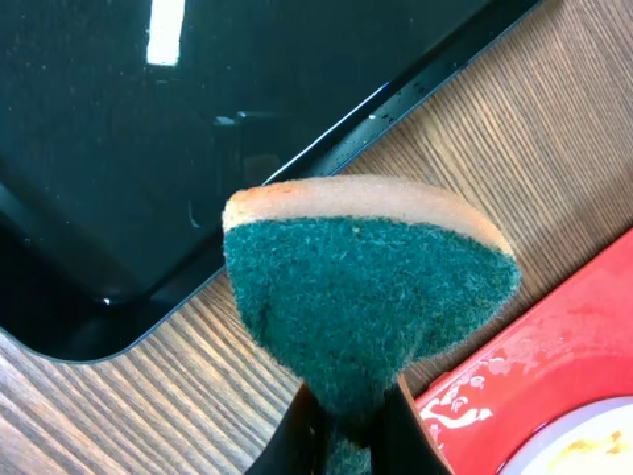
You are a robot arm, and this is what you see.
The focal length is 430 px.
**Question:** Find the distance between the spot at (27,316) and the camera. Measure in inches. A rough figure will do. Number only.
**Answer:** 6

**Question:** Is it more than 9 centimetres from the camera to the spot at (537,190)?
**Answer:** Yes.

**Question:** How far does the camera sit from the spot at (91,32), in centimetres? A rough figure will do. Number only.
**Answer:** 17

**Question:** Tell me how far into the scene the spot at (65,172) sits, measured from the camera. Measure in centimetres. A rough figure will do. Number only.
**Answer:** 17

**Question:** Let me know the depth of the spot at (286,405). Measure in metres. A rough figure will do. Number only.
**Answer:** 0.21

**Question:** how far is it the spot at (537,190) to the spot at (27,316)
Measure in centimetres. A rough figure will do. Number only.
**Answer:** 22

